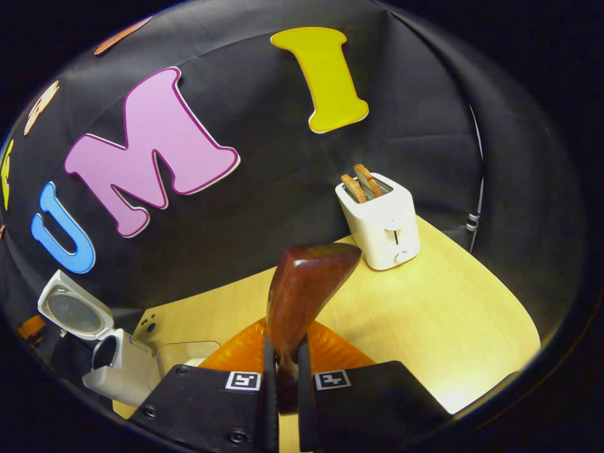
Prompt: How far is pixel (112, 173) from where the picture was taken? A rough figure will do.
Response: Roughly 10 inches

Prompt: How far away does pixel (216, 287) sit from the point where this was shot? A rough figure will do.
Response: Roughly 23 inches

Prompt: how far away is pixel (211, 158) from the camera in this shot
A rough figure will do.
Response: Roughly 13 inches

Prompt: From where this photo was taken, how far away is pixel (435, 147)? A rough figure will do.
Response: Roughly 15 inches

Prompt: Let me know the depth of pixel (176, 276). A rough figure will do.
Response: Roughly 20 inches

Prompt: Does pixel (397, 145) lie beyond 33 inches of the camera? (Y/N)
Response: N

